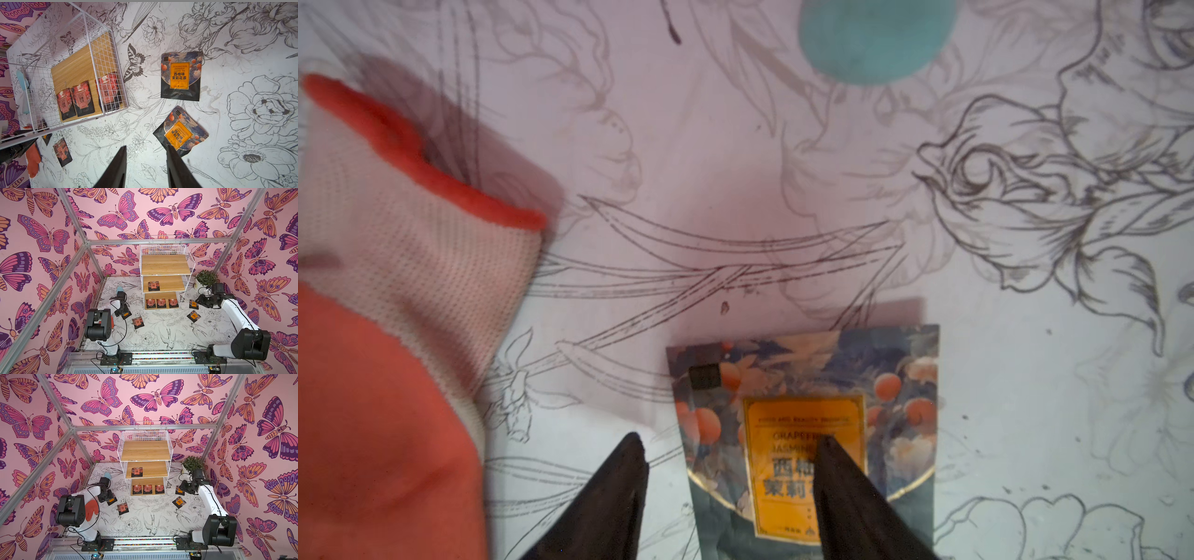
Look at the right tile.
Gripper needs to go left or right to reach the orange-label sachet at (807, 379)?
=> The orange-label sachet at (807, 379)? right.
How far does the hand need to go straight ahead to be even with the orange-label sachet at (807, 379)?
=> 9 mm forward.
